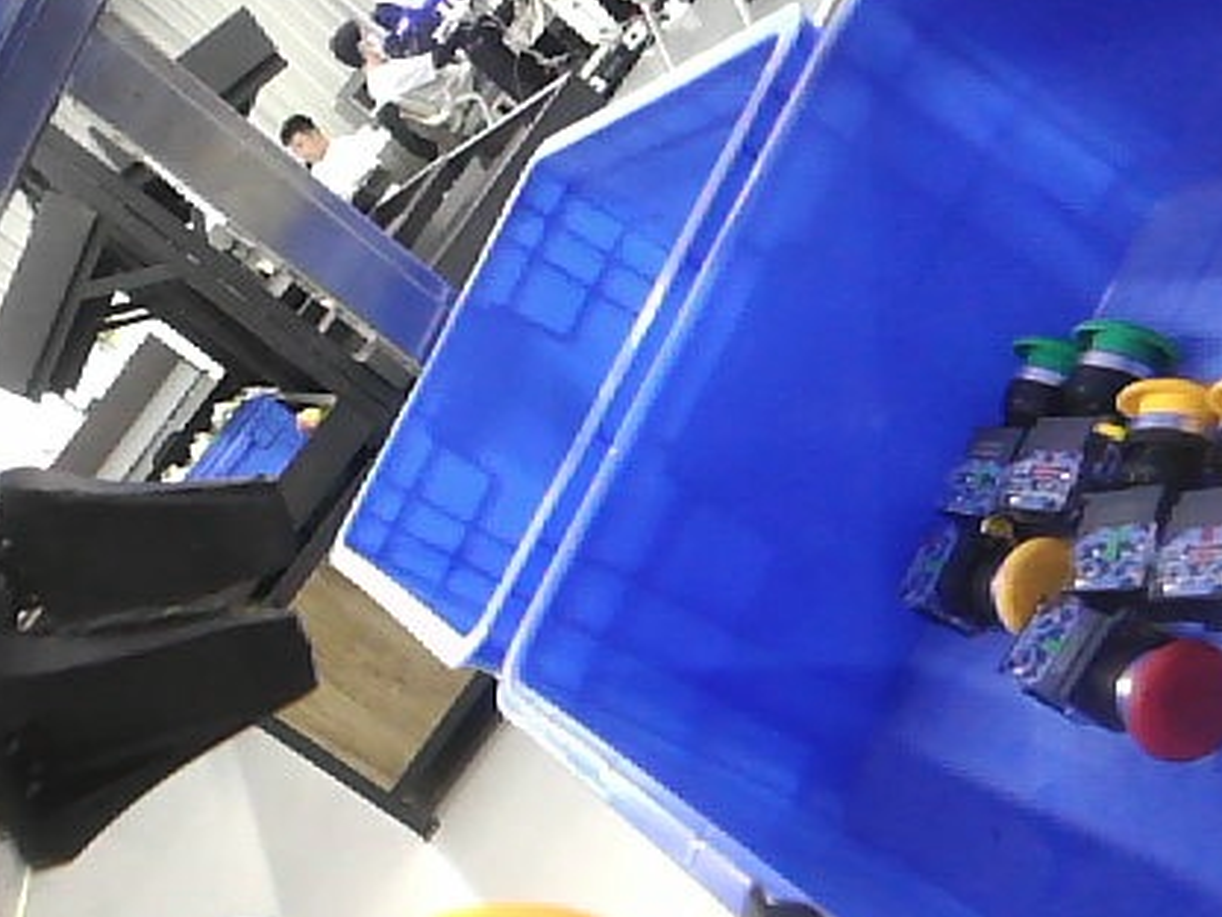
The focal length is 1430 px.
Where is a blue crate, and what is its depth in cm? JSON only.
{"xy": [618, 213], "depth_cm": 98.1}
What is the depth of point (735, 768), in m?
0.595
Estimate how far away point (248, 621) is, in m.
0.311
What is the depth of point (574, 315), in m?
0.998
